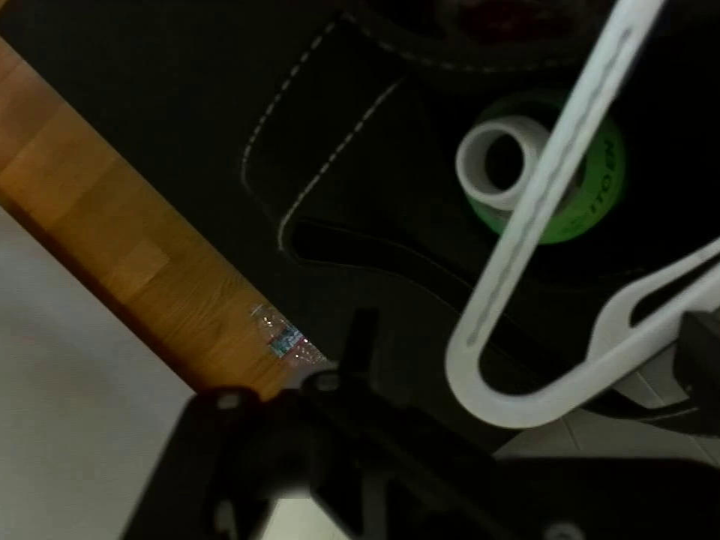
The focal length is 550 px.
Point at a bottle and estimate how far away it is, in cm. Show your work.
Pixel: (289, 346)
Opposite edges: (252, 309), (310, 365)
Apparent size = √((310 - 252)² + (365 - 309)²) = 81 px
Real size ≈ 14.0 cm
Distance from the camera = focal length × real size / apparent size = 550 × 14.0 / 81 = 95.1 cm
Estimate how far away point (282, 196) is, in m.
0.214
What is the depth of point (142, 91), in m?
0.437
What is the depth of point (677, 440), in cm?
42.0
